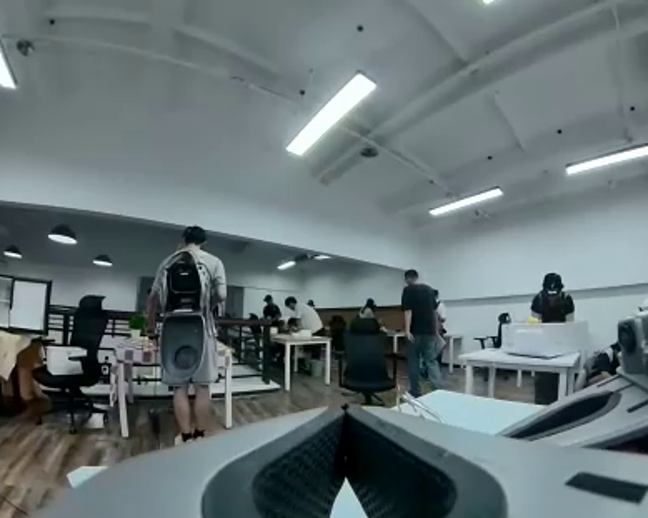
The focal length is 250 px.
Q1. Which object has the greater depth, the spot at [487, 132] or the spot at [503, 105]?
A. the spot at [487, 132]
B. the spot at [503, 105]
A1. A

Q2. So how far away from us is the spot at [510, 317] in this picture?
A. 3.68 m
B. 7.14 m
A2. A

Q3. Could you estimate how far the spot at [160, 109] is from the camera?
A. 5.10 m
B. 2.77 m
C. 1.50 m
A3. B

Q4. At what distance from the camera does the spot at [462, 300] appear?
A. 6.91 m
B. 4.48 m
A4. B

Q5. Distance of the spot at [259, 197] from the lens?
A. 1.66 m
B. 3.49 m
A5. B

